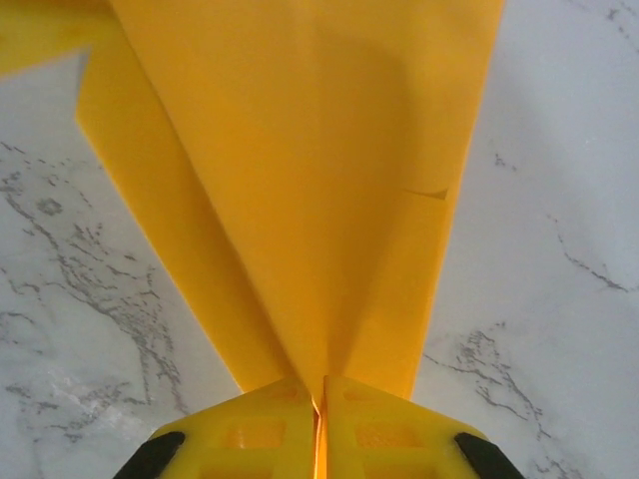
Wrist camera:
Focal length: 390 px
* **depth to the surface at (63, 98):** 0.10 metres
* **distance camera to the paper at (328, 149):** 0.10 metres
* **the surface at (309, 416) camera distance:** 0.07 metres
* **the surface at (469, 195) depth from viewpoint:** 0.10 metres
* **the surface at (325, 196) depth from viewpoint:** 0.10 metres
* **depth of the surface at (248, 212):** 0.10 metres
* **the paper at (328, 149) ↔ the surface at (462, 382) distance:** 0.07 metres
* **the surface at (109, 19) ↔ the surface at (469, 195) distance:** 0.10 metres
